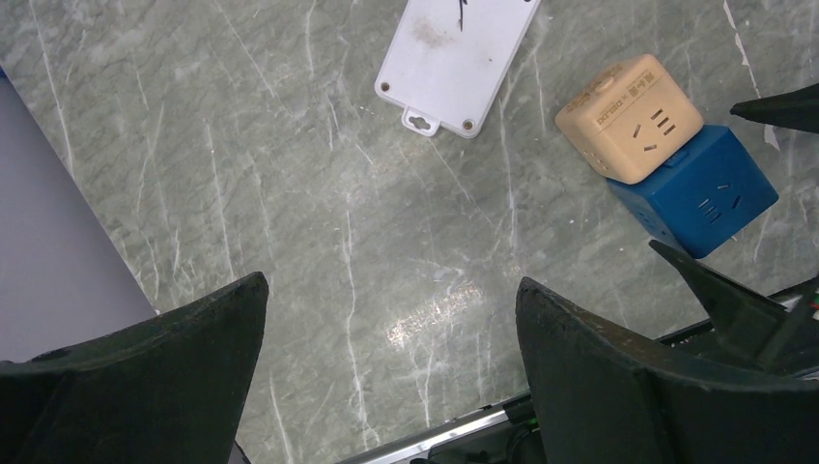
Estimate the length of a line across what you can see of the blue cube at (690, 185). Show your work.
Physical size ~ 6.1 cm
Edge pixels: (670, 158), (729, 237)
Apparent size = sqrt((729 - 670)**2 + (237 - 158)**2) = 99 px
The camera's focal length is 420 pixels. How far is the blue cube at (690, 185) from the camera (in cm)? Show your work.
Distance = focal length * physical size / apparent size = 420 * 6.1 / 99 = 25.9 cm
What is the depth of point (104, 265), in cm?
36.6
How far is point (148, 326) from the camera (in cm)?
9.4
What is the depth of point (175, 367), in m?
0.090
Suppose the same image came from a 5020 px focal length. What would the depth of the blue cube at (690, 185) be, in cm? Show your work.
Distance = focal length * physical size / apparent size = 5020 * 6.1 / 99 = 309.3 cm
